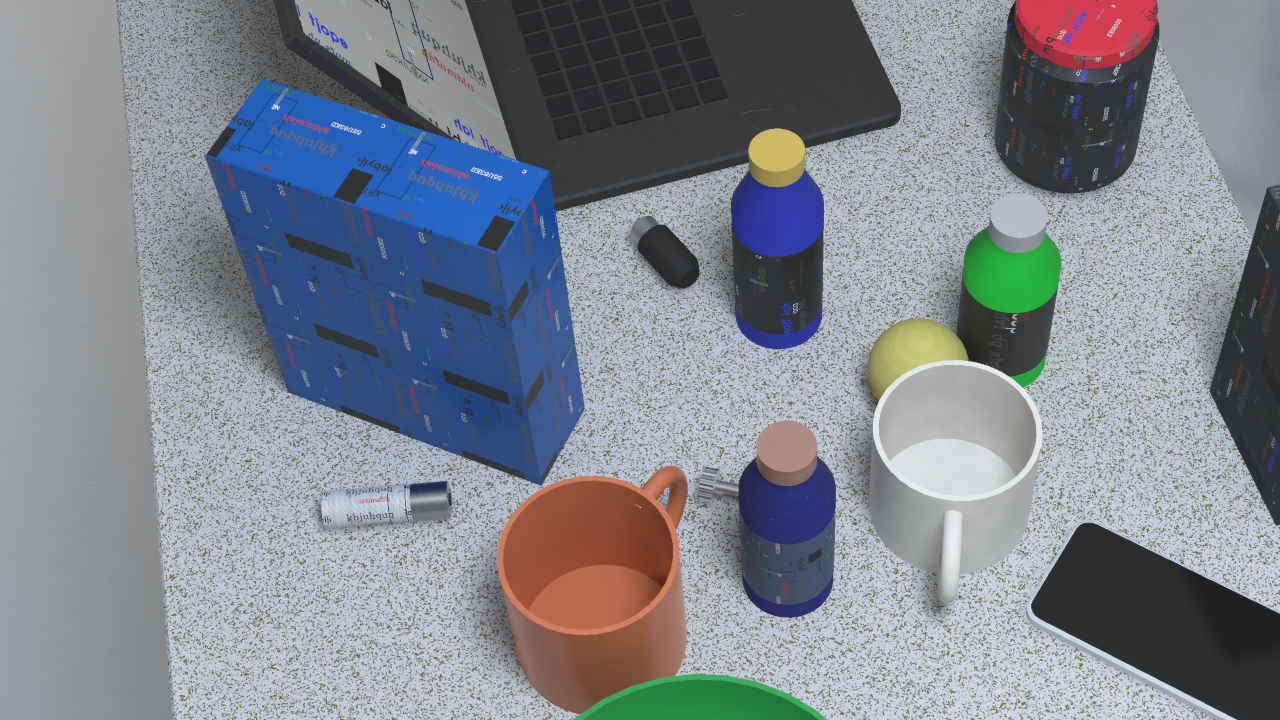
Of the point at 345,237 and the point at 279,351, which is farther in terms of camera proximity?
the point at 279,351

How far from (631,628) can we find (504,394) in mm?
157

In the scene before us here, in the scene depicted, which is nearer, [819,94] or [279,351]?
[279,351]

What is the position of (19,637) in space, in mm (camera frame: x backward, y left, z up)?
(-1934, 567, -254)

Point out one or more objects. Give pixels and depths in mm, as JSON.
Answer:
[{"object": "plug", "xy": [665, 252], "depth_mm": 1252}, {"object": "mug", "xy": [954, 454], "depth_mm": 1181}]

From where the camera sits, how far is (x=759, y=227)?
1.148 meters

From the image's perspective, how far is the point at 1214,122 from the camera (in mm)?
2197

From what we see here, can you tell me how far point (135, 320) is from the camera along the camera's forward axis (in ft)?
7.003

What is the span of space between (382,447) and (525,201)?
23.8 centimetres

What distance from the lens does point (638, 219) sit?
1271mm

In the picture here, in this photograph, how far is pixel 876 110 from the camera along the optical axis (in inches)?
51.92

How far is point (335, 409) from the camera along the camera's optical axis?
1.227 m

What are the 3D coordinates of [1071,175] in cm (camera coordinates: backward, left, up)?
(-126.6, -25.8, 11.0)

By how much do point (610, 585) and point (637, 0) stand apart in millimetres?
430

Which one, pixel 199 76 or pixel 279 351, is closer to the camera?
pixel 279 351

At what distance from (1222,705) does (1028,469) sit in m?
0.155

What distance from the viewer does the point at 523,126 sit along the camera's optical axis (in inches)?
52.32

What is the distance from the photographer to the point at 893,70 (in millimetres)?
1353
